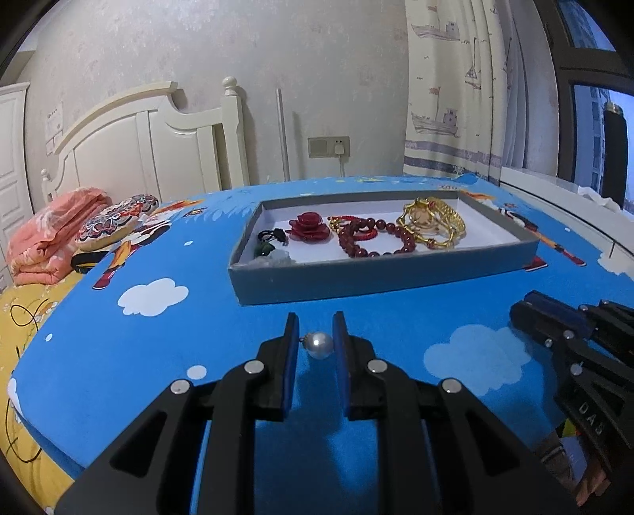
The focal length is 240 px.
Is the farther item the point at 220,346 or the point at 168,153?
the point at 168,153

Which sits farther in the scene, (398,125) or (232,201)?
(398,125)

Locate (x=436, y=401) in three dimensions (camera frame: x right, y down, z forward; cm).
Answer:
(3.9, 4.5, 6.2)

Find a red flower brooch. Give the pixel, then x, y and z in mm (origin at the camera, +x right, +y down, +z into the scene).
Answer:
(308, 227), at (-8, -35, 252)

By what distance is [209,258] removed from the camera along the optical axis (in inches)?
9.94

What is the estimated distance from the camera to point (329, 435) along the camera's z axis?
0.091 metres

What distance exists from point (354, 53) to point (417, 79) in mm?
343

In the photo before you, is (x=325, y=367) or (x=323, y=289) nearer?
(x=325, y=367)

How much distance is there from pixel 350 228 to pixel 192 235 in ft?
0.738

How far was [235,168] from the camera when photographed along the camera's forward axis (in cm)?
91.8

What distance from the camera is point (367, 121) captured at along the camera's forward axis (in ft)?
2.961

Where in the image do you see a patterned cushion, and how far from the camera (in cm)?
[115, 222], 58.5 cm

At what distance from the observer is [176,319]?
167 mm

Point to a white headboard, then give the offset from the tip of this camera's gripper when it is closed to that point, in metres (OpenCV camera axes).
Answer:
[151,151], offset (-0.753, -0.536, 0.717)

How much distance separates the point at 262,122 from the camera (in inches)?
34.84

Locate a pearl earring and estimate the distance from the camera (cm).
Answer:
[320,346], 11.0 cm

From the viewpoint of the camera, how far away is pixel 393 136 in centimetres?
93.7

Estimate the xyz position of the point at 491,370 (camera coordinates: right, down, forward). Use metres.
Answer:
(0.102, 0.064, 0.105)

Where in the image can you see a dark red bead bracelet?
[373,238]

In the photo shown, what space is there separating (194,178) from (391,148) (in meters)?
0.878

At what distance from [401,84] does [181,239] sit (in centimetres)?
105.9

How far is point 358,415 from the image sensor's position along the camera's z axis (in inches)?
2.48

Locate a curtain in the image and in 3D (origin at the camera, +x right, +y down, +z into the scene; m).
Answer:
(456, 87), at (0.456, -0.564, 0.548)
